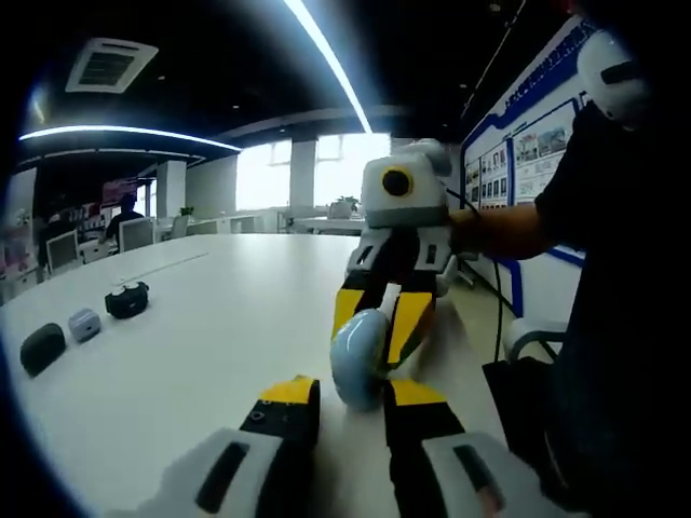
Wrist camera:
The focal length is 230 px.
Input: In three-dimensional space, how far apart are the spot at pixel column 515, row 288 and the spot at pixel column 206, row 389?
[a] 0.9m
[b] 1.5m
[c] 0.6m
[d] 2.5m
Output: [d] 2.5m
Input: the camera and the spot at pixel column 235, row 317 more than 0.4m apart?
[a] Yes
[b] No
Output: [b] No
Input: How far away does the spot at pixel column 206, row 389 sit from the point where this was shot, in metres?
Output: 0.1m
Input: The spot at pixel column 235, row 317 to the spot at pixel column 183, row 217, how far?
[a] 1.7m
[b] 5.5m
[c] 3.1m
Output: [c] 3.1m
